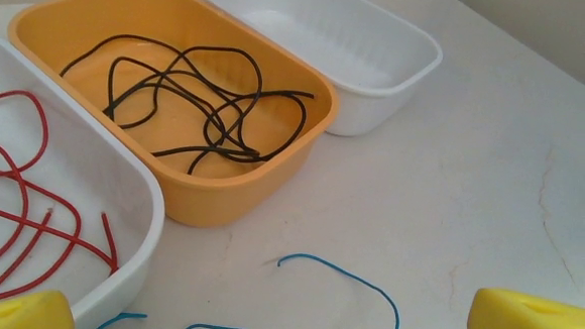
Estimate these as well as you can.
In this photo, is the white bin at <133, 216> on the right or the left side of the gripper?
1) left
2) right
1
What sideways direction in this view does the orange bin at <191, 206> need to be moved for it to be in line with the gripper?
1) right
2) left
1
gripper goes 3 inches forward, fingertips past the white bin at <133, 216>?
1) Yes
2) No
2
